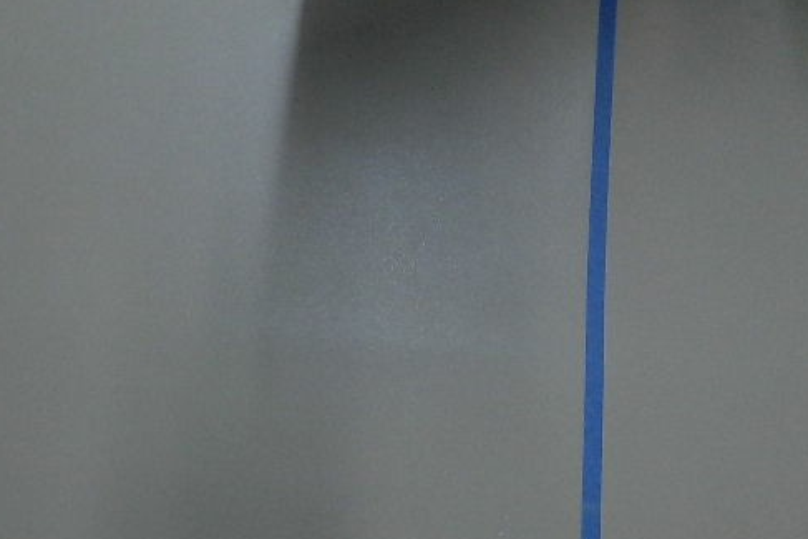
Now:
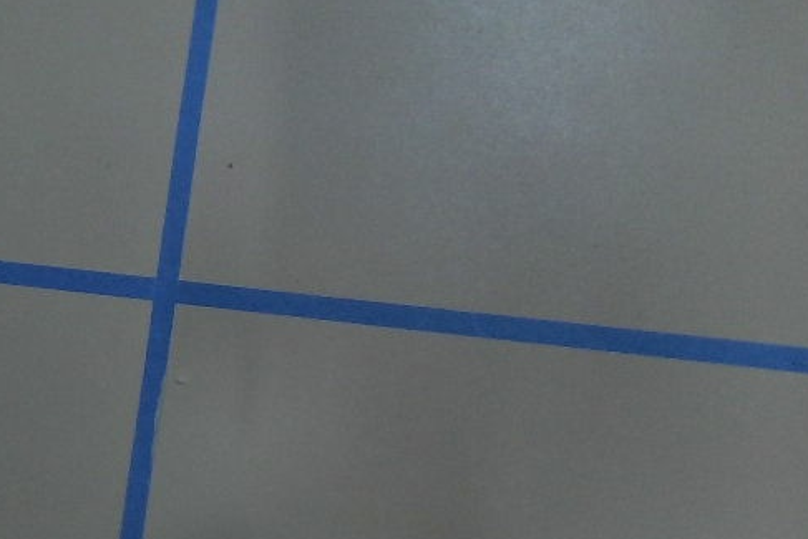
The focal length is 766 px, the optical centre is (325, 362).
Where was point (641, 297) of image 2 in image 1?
out of view
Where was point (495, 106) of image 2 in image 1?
[90, 440]
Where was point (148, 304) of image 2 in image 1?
out of view
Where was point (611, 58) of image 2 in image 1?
[174, 404]
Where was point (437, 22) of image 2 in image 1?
[50, 375]
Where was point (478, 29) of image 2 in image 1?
[80, 380]
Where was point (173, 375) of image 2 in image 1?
out of view
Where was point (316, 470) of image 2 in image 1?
out of view
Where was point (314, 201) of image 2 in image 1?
out of view
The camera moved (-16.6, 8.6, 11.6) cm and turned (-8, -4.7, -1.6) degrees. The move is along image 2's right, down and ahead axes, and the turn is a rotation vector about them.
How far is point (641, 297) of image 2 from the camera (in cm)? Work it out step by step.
Same point in image 1: out of view, so can't triangulate
Depth by eye ≈ 30.6 cm
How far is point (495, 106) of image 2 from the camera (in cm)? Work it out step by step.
Same point in image 1: (90, 440)
Lens distortion: small
Corrected for the turn = (90, 440) rotated by (8, 4.7, 1.6) degrees = (157, 327)
Shift in x = 157 - 495 = -338 px
Pixels from centre = 157 - 325 = -168 px
Depth = (focal length × move right - pixels from centre × move ahead) / shift = (766 × (-16.6) - (-168) × 11.6) / (-338) = (-12715.6 - (-1948.8)) / (-338) = -10766.8 / (-338) = 31.9 cm
